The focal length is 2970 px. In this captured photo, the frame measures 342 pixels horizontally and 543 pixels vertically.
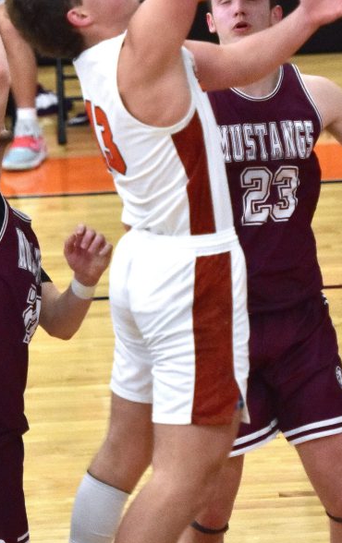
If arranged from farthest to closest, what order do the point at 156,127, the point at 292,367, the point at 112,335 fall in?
the point at 112,335 > the point at 292,367 > the point at 156,127

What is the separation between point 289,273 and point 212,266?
1.15 m

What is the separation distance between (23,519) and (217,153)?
0.97 m

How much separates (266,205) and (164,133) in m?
1.29

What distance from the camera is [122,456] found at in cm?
641

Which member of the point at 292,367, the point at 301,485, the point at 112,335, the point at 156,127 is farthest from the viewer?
the point at 112,335

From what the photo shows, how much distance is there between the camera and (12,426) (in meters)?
6.40

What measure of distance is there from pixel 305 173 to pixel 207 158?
1.23 metres

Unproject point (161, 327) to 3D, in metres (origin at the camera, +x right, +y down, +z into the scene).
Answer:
(-0.02, 0.11, 5.95)

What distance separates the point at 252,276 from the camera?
6992mm

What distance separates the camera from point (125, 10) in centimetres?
608

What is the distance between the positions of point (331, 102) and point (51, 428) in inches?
128

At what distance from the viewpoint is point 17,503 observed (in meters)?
6.34

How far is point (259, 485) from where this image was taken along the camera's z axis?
31.0 feet

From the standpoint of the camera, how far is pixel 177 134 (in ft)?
19.0

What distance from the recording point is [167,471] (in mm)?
5937

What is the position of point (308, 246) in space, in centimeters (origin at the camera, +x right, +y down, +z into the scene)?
(33, -6, 708)

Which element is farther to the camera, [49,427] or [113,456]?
[49,427]

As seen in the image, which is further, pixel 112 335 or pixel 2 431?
pixel 112 335

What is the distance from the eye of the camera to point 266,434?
22.9ft

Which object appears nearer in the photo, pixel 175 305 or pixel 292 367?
pixel 175 305

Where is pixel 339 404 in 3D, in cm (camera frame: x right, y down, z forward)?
(39, 31, 688)

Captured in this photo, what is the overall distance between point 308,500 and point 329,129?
2.23 meters
